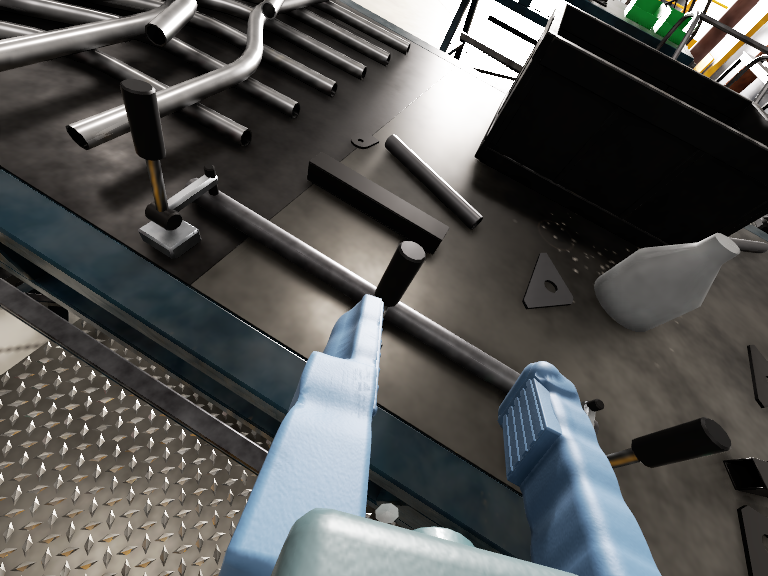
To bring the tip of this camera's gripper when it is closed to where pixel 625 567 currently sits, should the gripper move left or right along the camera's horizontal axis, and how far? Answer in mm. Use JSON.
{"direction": "right", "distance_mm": 56}

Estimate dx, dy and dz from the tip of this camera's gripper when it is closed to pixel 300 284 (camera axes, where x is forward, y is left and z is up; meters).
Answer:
(0.194, 0.086, 0.023)

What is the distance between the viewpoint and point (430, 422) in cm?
30.3

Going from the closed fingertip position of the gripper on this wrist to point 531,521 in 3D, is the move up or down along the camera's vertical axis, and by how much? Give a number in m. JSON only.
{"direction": "down", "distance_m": 0.054}

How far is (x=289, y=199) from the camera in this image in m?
0.406

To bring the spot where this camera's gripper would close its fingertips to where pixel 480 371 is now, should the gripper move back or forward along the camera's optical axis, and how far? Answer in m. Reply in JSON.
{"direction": "forward", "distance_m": 0.178}

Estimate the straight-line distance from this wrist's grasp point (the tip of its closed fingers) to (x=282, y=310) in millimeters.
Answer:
198

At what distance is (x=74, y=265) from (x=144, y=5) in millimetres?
515

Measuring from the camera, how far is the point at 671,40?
224.5 centimetres

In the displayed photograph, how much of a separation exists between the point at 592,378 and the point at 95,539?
1248mm

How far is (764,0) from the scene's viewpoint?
515.2cm

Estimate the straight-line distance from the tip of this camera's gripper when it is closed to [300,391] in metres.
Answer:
0.075

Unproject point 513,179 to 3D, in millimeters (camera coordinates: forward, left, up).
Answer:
(591, -240, 201)

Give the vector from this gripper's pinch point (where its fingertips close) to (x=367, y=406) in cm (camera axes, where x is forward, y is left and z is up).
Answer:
(-7.0, 0.0, -1.0)

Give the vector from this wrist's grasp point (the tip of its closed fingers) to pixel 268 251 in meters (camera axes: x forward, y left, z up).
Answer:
(0.205, 0.124, 0.060)

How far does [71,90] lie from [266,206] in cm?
29.1

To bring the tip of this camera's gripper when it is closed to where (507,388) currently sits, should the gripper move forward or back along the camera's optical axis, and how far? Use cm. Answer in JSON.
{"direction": "forward", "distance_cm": 17.7}

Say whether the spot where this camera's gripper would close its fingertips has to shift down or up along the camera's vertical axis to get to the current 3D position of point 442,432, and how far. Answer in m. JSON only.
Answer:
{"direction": "down", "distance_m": 0.117}

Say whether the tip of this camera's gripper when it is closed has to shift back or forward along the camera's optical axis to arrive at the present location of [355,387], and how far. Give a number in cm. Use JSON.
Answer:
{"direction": "back", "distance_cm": 6.7}

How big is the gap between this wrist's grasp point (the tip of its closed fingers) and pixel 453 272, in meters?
0.288
